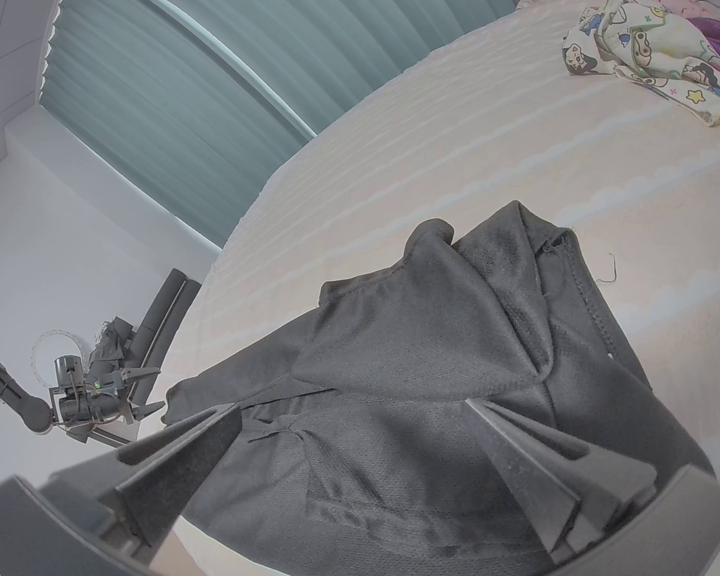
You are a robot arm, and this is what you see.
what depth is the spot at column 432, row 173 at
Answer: Approx. 25.5 centimetres
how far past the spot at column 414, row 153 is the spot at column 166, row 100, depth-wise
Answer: Approx. 77.8 centimetres
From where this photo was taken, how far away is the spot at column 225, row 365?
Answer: Approx. 29.2 centimetres
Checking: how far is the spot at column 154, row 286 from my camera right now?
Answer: Approx. 171.9 centimetres
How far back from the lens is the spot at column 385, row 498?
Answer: Approx. 10.0 centimetres
